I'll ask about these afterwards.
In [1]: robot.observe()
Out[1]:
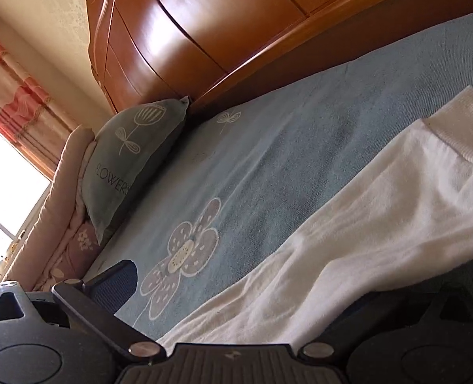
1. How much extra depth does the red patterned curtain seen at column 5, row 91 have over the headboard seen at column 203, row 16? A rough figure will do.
53 inches
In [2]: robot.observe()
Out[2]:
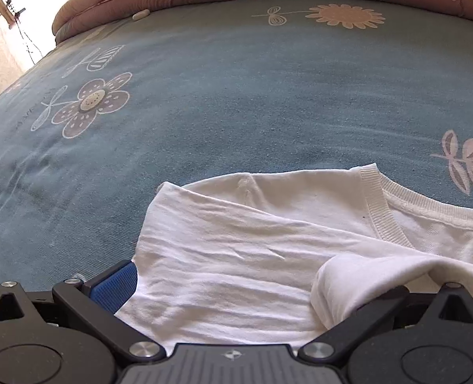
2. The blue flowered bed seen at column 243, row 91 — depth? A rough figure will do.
13 inches
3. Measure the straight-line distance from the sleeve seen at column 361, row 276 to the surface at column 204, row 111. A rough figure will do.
11 inches
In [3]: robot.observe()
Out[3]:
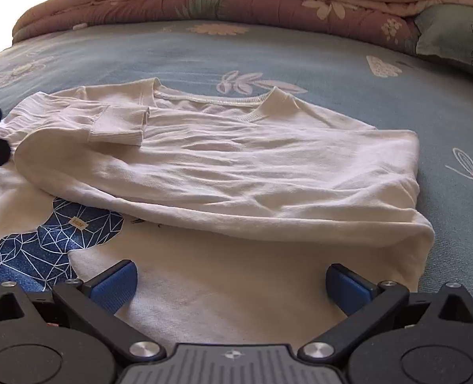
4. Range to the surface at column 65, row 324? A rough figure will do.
3 inches
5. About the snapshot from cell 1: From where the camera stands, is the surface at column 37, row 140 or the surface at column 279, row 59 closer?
The surface at column 279, row 59
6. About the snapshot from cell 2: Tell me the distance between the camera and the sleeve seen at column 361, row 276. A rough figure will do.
4 inches
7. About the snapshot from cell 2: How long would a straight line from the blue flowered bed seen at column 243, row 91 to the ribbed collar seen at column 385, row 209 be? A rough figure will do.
9 inches
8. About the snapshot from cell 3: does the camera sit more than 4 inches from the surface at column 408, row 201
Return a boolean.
True
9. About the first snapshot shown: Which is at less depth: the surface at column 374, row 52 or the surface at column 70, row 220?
The surface at column 374, row 52
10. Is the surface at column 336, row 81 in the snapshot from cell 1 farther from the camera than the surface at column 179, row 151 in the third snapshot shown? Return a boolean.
True
